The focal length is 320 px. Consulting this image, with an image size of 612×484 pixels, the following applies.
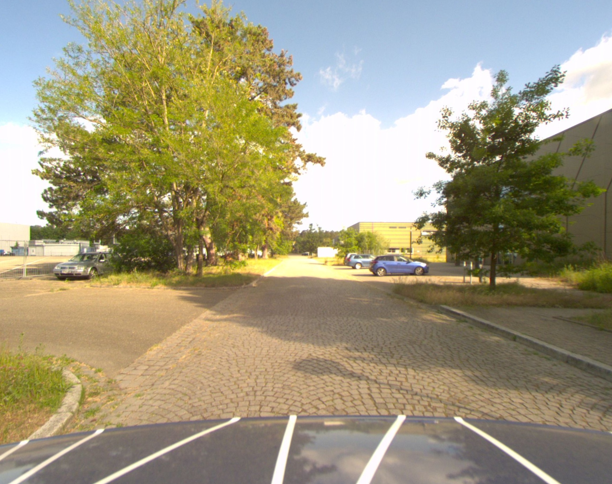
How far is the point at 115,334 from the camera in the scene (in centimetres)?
633

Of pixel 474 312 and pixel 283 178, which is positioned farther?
pixel 283 178

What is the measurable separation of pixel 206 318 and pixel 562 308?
31.0 feet

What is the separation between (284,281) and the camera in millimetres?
18360

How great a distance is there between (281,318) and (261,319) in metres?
0.52

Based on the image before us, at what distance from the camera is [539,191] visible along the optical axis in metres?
10.3

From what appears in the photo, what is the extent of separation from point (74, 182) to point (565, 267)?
2987 cm

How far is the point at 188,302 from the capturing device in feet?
34.1

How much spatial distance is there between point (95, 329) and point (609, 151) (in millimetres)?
27624

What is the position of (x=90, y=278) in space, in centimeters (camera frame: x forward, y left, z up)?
(1567, 1085, -182)

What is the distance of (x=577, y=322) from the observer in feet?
23.7

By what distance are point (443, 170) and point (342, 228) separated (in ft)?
100

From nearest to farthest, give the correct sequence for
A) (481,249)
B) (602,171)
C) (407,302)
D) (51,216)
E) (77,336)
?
1. (77,336)
2. (481,249)
3. (407,302)
4. (51,216)
5. (602,171)

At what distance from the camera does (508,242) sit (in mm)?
11211

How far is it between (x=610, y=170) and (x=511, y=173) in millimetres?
15641

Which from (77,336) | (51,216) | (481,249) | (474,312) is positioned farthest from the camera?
(51,216)

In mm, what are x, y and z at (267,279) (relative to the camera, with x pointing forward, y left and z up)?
(20154, 2497, -2386)

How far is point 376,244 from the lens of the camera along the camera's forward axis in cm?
7927

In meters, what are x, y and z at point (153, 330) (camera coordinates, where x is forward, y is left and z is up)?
(6.73, 3.31, -1.91)

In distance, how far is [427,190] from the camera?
11368 millimetres

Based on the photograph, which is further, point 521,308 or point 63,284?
point 63,284

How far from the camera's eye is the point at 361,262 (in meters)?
31.5

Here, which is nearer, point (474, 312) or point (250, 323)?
point (250, 323)
